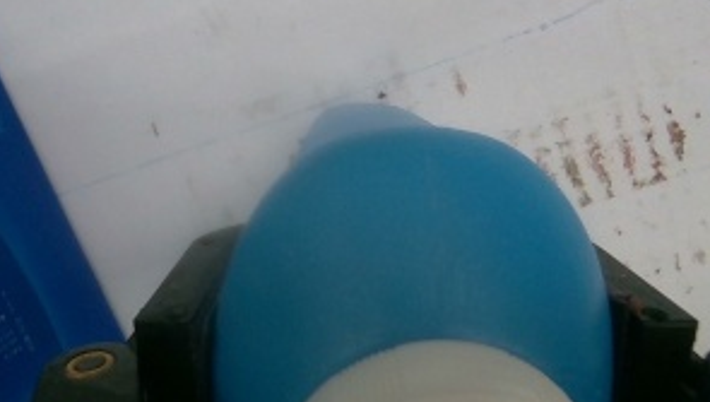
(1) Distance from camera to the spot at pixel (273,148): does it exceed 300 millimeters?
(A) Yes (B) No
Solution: (B)
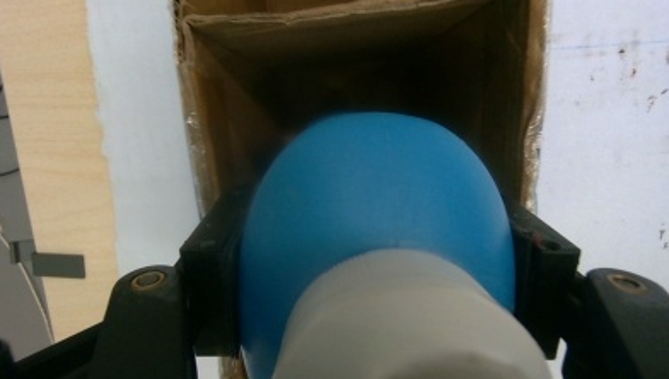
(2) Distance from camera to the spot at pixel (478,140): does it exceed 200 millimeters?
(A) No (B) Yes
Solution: (A)
